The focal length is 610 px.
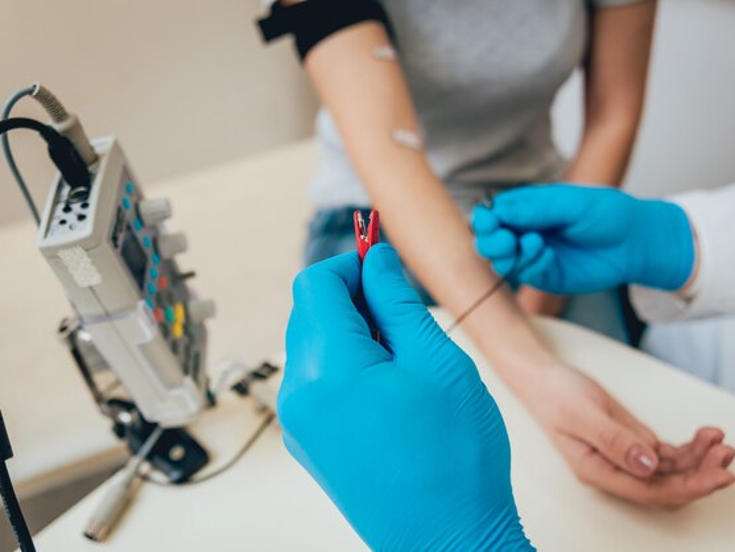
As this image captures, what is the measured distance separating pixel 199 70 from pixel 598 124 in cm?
94

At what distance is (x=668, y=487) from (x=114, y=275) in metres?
0.51

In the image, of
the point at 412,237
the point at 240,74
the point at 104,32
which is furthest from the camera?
the point at 240,74

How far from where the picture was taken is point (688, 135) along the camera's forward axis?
5.59ft

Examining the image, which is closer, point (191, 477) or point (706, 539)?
point (706, 539)

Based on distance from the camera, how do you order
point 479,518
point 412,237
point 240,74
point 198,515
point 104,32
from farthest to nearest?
point 240,74, point 104,32, point 412,237, point 198,515, point 479,518

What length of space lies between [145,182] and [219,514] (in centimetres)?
108

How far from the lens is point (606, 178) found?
1074mm

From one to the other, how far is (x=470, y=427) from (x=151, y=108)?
1205 millimetres

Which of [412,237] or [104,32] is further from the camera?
[104,32]

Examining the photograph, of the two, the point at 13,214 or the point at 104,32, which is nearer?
the point at 13,214

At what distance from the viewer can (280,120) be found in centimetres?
171

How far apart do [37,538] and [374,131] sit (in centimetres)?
58

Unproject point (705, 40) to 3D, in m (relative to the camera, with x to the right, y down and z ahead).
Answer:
(0.87, -0.61, 1.57)

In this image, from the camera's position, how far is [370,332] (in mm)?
423

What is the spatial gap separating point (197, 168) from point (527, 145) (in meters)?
0.88

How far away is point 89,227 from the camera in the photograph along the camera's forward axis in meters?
0.48

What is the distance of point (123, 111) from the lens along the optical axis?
124 cm

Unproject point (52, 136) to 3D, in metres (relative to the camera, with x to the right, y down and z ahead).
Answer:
(-0.25, -0.11, 0.48)

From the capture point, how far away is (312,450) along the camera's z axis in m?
0.38

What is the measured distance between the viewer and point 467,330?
0.75 metres

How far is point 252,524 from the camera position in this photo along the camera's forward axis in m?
0.56

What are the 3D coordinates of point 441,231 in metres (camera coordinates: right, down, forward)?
(0.10, -0.06, 0.79)
